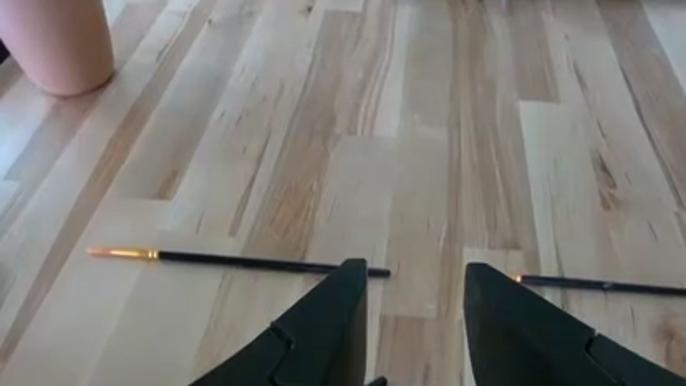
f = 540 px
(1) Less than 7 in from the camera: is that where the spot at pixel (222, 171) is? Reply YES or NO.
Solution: NO
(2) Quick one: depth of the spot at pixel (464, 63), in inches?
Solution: Approximately 17.2 in.
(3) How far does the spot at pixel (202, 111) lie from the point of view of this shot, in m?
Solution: Approximately 0.398 m.
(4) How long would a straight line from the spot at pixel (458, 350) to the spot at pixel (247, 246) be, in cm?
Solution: ~13.1 cm
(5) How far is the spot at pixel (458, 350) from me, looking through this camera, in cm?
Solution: Its depth is about 26.5 cm.
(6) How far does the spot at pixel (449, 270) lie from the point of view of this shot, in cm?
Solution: About 29.8 cm.
